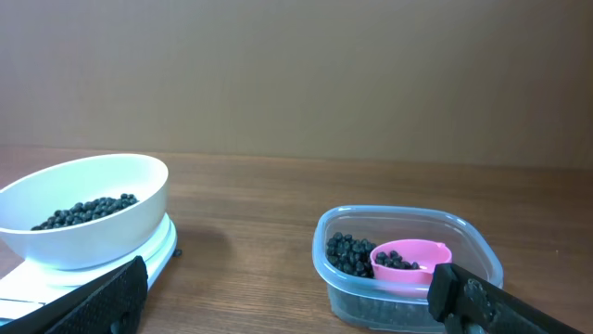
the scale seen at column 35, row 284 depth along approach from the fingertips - 0.149 metres
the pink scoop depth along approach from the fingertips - 0.177 metres
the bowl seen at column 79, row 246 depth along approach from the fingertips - 0.140 metres
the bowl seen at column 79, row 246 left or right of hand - left
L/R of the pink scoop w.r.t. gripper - right
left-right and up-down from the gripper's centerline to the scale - 0.260 metres to the left; 0.161 metres down
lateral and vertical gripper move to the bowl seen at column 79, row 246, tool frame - 0.193 metres to the left; 0.105 metres down
